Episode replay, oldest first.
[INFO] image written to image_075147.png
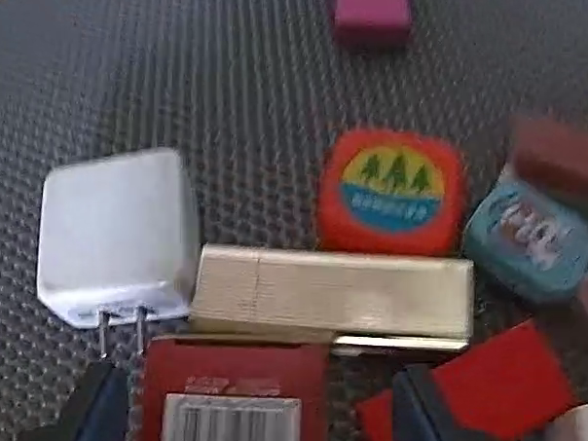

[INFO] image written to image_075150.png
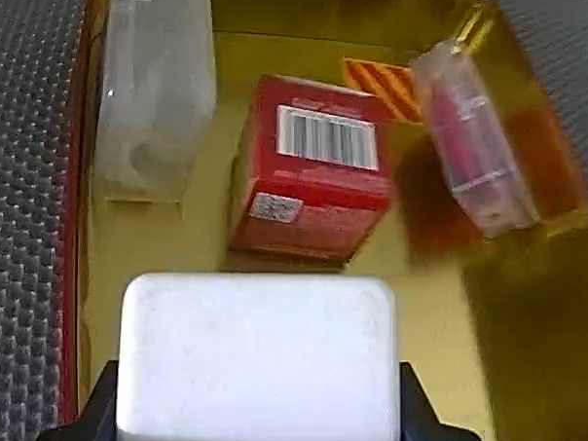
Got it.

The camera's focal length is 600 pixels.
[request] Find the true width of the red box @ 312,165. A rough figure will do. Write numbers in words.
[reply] four centimetres
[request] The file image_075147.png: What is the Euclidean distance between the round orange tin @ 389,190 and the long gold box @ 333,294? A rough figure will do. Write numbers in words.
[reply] four centimetres
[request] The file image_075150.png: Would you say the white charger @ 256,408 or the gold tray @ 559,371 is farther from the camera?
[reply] the gold tray
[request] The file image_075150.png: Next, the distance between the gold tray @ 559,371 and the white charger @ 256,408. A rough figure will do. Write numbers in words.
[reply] sixteen centimetres
